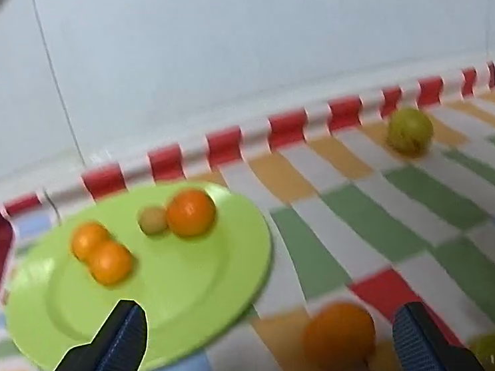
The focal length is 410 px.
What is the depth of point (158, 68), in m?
0.40
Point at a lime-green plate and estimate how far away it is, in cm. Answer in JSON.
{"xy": [194, 287], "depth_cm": 28.9}
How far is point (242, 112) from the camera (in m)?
0.45
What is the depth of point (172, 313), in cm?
27.0
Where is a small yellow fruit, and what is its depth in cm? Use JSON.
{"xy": [382, 362], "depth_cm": 19.7}
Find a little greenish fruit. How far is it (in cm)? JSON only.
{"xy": [408, 124], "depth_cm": 39.7}
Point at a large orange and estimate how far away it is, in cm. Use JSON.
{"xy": [190, 212], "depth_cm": 32.4}
